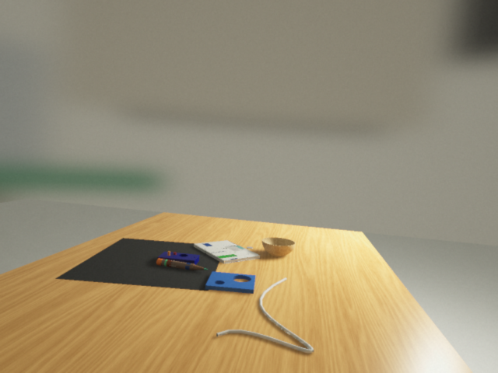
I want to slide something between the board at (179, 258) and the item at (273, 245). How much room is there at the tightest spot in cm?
22 centimeters
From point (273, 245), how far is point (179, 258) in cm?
30 centimeters
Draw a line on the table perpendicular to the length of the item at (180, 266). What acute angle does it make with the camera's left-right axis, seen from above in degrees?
76°
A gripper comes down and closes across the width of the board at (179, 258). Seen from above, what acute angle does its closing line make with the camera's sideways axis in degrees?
85°
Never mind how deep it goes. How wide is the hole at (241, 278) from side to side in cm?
5 centimeters
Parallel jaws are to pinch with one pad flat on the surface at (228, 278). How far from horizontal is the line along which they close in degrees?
89°
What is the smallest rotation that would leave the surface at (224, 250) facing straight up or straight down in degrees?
0°
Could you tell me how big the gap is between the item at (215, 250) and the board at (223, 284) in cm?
10 centimeters
